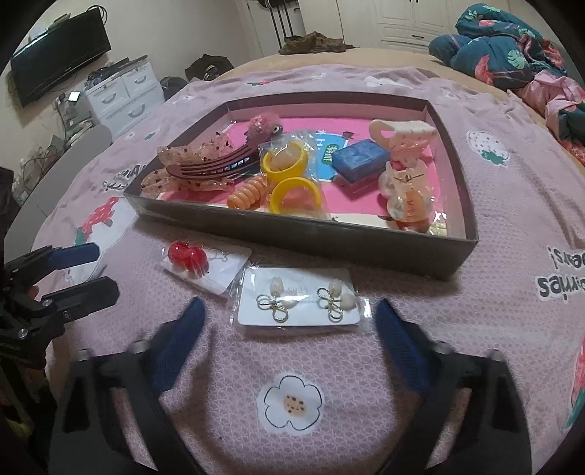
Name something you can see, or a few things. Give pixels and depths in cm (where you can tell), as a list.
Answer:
- dotted sheer bow [210,147]: 22.0 cm
- orange coil hair tie [247,196]
- blue rectangular box [360,159]: 16.0 cm
- clear sleeve [298,301]
- shallow dark-grey cardboard tray [329,238]: 12.1 cm
- pink printed bedspread [457,329]: 9.1 cm

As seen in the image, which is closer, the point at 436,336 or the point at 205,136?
the point at 436,336

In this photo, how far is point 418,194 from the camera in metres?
0.130

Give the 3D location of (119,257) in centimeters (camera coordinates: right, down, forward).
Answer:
(-17.4, 1.8, 18.0)

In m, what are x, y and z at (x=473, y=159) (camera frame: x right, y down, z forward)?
(0.189, -0.083, 0.162)

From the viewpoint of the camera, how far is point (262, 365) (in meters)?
0.105

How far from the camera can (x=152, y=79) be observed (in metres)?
1.040

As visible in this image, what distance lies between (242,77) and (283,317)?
0.684 m

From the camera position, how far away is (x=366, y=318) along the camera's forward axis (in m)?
0.112

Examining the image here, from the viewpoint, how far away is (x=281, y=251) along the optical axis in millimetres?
148

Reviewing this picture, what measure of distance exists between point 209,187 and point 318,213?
0.342ft

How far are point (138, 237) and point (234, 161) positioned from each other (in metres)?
0.128

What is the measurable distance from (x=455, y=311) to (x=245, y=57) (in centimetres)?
348.3

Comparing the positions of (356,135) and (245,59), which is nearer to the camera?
(356,135)

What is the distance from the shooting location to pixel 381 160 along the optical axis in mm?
159

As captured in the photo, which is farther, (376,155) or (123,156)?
(123,156)

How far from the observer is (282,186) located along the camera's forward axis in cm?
15.8

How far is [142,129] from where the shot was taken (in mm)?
448
